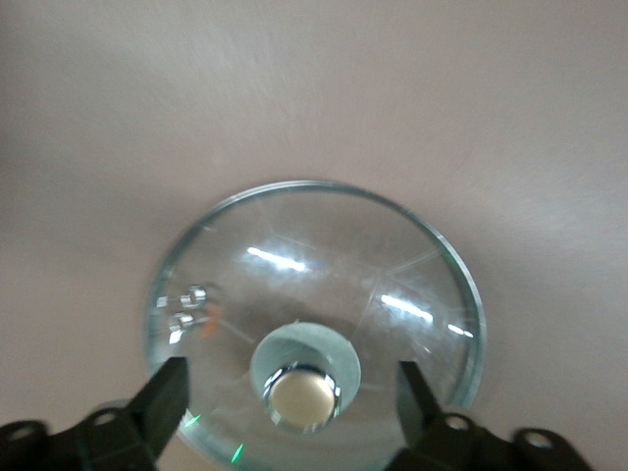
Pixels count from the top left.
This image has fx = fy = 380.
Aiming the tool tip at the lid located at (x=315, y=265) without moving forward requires 0.9 centimetres to the right and 3.6 centimetres up.
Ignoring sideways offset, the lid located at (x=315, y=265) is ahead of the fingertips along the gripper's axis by 10.0 centimetres.
